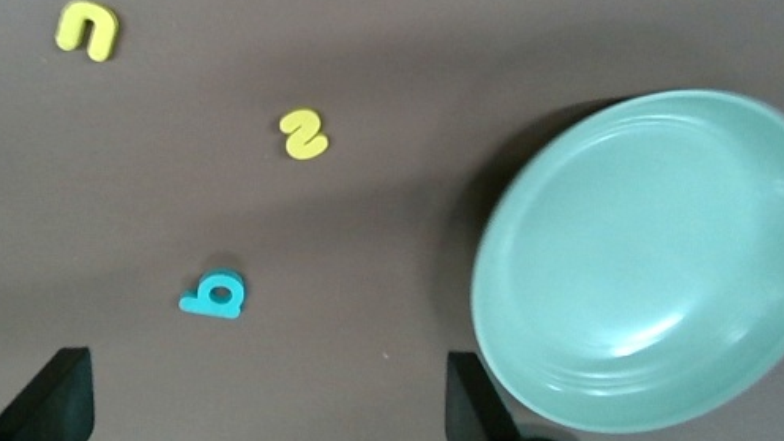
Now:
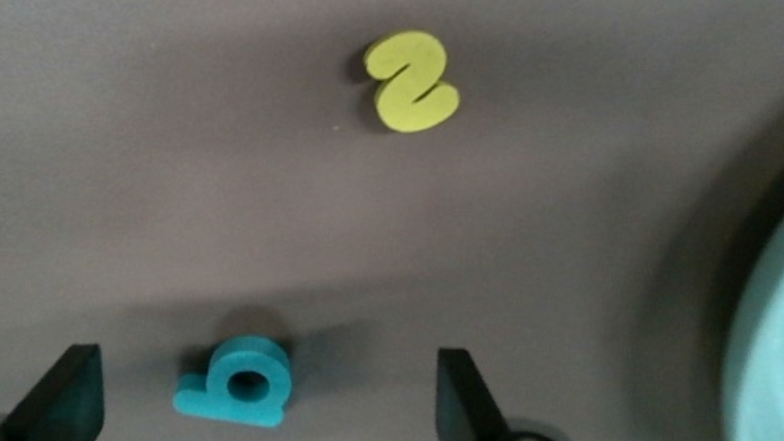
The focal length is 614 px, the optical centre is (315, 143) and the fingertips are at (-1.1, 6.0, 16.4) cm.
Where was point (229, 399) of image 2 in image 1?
[210, 302]
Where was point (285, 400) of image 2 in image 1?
[241, 303]
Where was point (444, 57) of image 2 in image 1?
[319, 122]
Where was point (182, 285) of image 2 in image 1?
[183, 239]
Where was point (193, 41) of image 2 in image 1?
[190, 112]
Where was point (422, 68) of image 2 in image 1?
[308, 127]
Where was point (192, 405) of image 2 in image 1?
[189, 305]
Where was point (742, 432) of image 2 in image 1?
[475, 303]
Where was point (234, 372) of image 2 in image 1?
[212, 287]
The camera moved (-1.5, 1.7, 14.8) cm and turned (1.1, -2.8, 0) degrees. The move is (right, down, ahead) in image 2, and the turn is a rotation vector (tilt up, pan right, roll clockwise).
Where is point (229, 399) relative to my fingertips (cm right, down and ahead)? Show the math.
Same point in image 1: (210, 302)
Lens distortion: small
Without the rotation = (210, 302) rotated by (-1.1, 2.8, 0) degrees = (240, 313)
Parallax in y = 313 - 399 = -86 px
Pixels from centre = 313 - 143 = 170 px
Depth = (focal length * move down - pixels from centre * move ahead) / parallax = (614 * 1.7 - 170 * 14.8) / (-86) = (1043.8 - 2516) / (-86) = -1472.2 / (-86) = 17.1 cm
Right of the camera = (x - centre x) * depth / focal length = (229 - 315) * 17.1 / 614 = -2.4 cm
Down from the camera = (y - centre y) * depth / focal length = (399 - 143) * 17.1 / 614 = 7.1 cm
From the fingertips = (right, down, depth) - fingertips = (-2.4, 7.1, 17.1) - (-1.1, 6.0, 16.4) = (-1.3, 1.1, 0.7) cm
Between the fingers? maybe
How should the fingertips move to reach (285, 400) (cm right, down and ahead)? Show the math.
Same point in image 1: (241, 303)
Lens distortion: small
Without the rotation = (241, 303) rotated by (-1.1, 2.8, 0) degrees = (271, 315)
Parallax in y = 315 - 400 = -85 px
Pixels from centre = 315 - 143 = 172 px
Depth = (focal length * move down - pixels from centre * move ahead) / parallax = (614 * 1.7 - 172 * 14.8) / (-85) = (1043.8 - 2545.6) / (-85) = -1501.8 / (-85) = 17.7 cm
Right of the camera = (x - centre x) * depth / focal length = (285 - 315) * 17.7 / 614 = -0.9 cm
Down from the camera = (y - centre y) * depth / focal length = (400 - 143) * 17.7 / 614 = 7.4 cm
From the fingertips = (right, down, depth) - fingertips = (-0.9, 7.4, 17.7) - (-1.1, 6.0, 16.4) = (0.2, 1.4, 1.3) cm
Between the fingers? maybe
